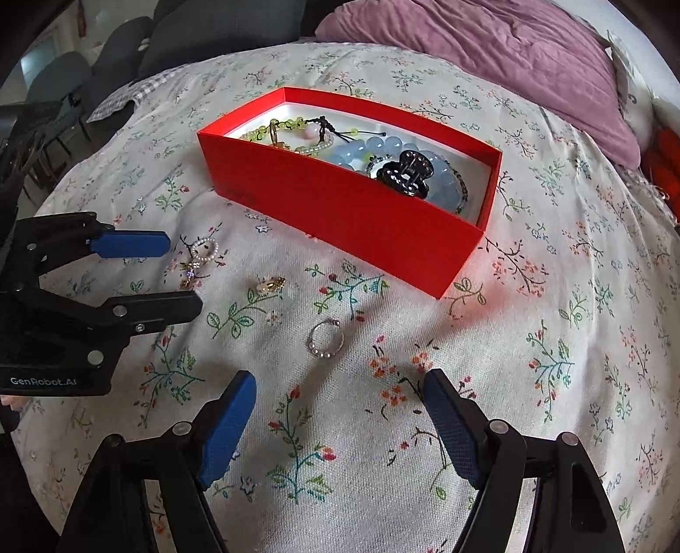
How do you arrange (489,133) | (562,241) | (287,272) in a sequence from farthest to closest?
(489,133) → (562,241) → (287,272)

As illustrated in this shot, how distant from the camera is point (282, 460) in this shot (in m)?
0.095

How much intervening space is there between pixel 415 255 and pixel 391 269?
0.067 ft

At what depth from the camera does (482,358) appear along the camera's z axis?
4.70 inches

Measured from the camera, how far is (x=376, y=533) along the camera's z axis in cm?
7.2

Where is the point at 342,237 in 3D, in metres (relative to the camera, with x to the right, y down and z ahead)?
(0.002, -0.022, 0.148)

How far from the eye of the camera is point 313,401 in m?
0.110

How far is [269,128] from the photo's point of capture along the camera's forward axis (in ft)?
0.561

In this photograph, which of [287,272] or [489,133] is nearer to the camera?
[287,272]

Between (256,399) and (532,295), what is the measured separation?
0.172 meters

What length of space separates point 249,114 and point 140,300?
6.11 inches

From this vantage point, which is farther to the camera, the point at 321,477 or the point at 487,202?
the point at 487,202

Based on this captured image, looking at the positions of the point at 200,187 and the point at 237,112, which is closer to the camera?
the point at 237,112

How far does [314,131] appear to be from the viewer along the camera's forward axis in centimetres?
16.7

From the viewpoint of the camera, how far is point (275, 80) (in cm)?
31.5

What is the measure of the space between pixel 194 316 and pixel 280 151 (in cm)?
9.7

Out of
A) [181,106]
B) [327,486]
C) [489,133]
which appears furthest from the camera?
[181,106]

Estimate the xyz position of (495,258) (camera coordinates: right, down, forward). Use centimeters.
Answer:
(10.5, -1.5, 16.1)

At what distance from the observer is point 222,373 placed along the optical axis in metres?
0.118

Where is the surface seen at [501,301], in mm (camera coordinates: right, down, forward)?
(95, 13, 138)

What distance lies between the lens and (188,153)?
215 mm

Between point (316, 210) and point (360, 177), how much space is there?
38 mm

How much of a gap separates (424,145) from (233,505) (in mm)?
230
